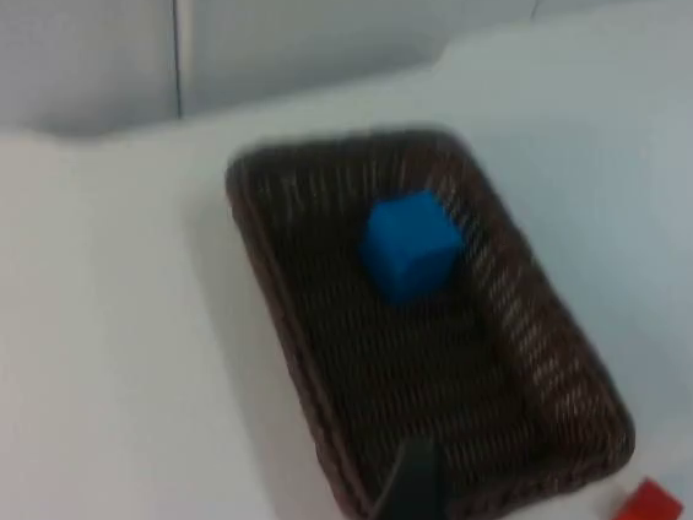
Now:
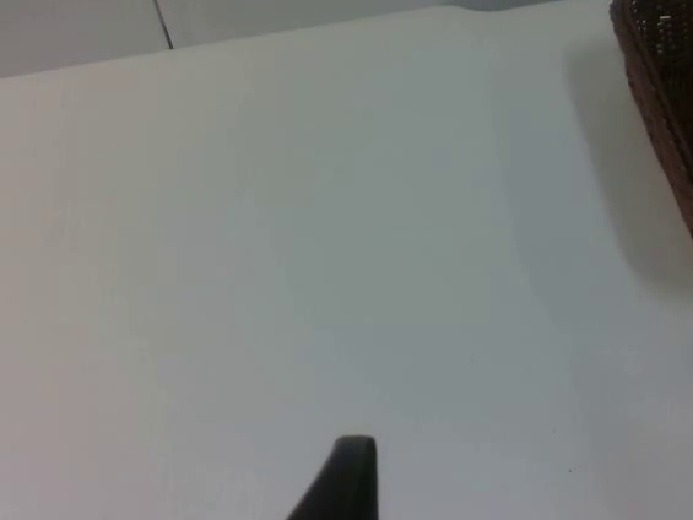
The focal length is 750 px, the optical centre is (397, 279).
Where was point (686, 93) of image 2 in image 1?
[321, 266]
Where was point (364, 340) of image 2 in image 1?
out of view
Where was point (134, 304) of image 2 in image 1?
out of view
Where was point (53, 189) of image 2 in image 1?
out of view
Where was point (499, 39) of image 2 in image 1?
[99, 187]
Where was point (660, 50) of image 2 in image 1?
[289, 214]
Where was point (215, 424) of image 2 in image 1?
out of view
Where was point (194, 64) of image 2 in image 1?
out of view
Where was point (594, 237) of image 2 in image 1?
[231, 483]
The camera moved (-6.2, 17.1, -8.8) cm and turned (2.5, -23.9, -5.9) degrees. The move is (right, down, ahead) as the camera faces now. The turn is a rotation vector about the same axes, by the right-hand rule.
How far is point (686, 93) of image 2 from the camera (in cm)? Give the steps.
In image 1: (321, 266)
Lens distortion: small
Corrected for the turn = (321, 266) rotated by (-2.5, 23.9, 5.9) degrees = (642, 308)
Parallax in y = 308 - 93 = 215 px
Pixels from centre = 308 - 279 = 29 px
Depth = (focal length * move down - pixels from centre * move ahead) / parallax = (750 * 17.1 - 29 * (-8.8)) / 215 = (12825 - (-255.2)) / 215 = 13080.2 / 215 = 60.8 cm
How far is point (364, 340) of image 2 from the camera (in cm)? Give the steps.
In image 1: out of view, so can't triangulate
Depth ~ 49.0 cm
